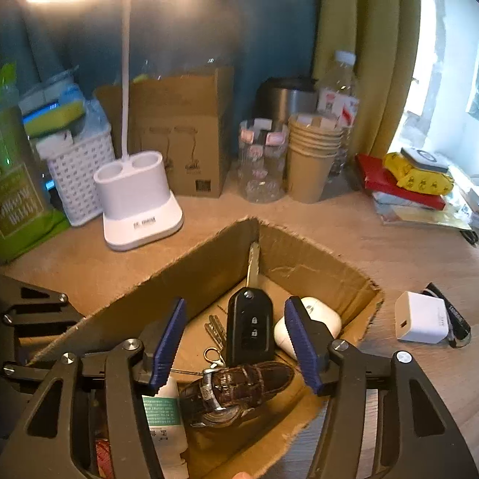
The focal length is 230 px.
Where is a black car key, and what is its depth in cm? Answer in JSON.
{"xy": [249, 326], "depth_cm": 15.6}
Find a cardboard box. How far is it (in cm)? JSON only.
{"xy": [179, 117], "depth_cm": 23.7}
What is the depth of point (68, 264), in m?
0.226
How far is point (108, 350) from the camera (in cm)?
13.3
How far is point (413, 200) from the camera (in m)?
0.293
